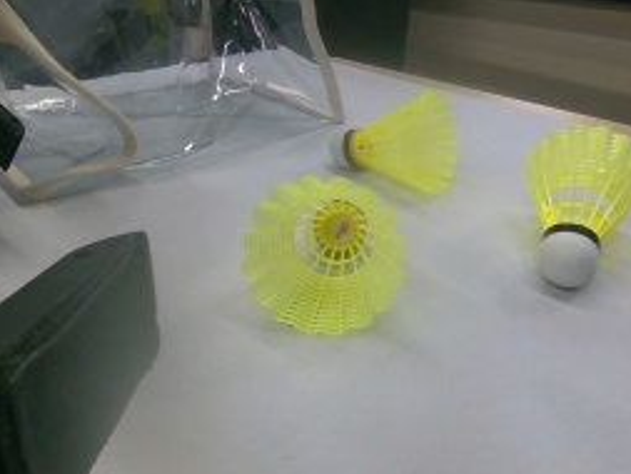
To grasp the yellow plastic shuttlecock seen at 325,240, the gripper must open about 64 mm.
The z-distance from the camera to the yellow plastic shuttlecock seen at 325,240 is 256 mm.
